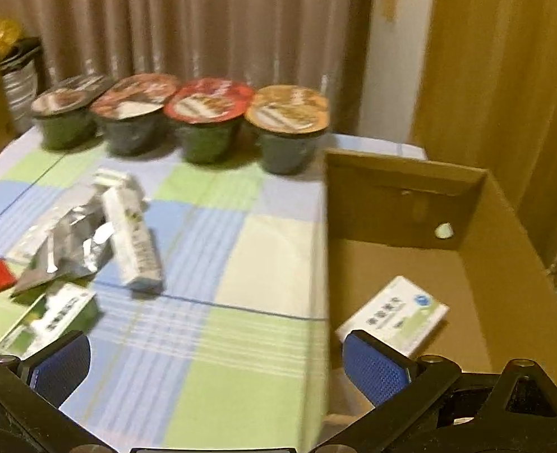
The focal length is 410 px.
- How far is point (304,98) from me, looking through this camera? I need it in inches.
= 27.9
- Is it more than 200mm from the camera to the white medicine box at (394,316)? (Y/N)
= Y.
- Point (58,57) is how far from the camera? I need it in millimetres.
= 1524
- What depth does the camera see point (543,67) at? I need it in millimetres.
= 654
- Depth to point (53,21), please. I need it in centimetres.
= 143.3
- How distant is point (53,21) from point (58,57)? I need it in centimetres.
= 16.6
